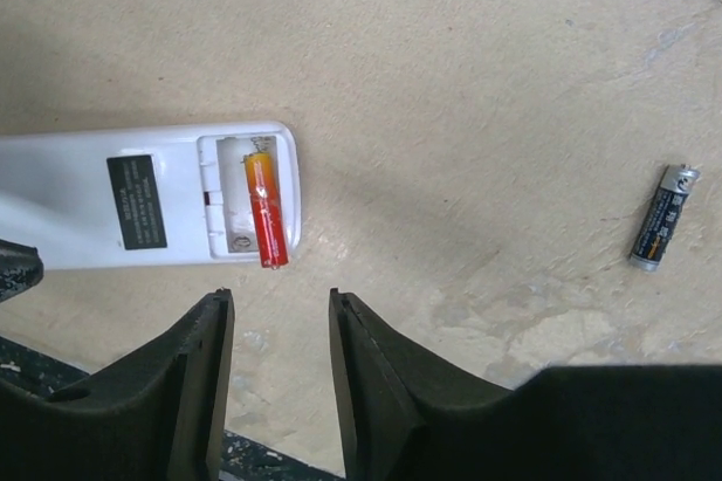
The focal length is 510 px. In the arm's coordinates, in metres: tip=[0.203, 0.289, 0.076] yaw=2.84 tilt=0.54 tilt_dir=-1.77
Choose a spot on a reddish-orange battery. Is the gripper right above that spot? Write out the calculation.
Reddish-orange battery: at (266, 205)
Spot straight below the gripper: (289, 246)
Gap right in the picture ≈ -0.009 m
Gap up in the picture ≈ 0.015 m
Picture right, in the arm's axes = (cos(yaw), sin(yaw)) = (cos(2.84), sin(2.84)) = (-0.955, 0.297)
Picture up, in the arm's axes = (-sin(yaw), cos(yaw)) = (-0.297, -0.955)
Move = gap right × picture right + gap up × picture up = -0.009 × (-0.955, 0.297) + 0.015 × (-0.297, -0.955) = (0.004, -0.017) m
Target = tip + move = (0.203, 0.289) + (0.004, -0.017) = (0.207, 0.272) m
Distance to move = √(0.004² + (-0.017)²) = 0.017 m
Lined up (within 0.02 m)? 0.017 < 0.02, so yes
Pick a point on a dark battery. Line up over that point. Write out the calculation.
Dark battery: at (680, 177)
Spot straight below the gripper: (289, 246)
Gap right in the picture ≈ 0.146 m
Gap up in the picture ≈ 0.025 m
Picture right, in the arm's axes = (cos(yaw), sin(yaw)) = (cos(2.84), sin(2.84)) = (-0.955, 0.297)
Picture up, in the arm's axes = (-sin(yaw), cos(yaw)) = (-0.297, -0.955)
Move = gap right × picture right + gap up × picture up = 0.146 × (-0.955, 0.297) + 0.025 × (-0.297, -0.955) = (-0.147, 0.019) m
Target = tip + move = (0.203, 0.289) + (-0.147, 0.019) = (0.056, 0.308) m
Distance to move = √((-0.147)² + 0.019²) = 0.148 m
Lined up before moving (within 0.02 m)? 0.148 ≥ 0.02, so no
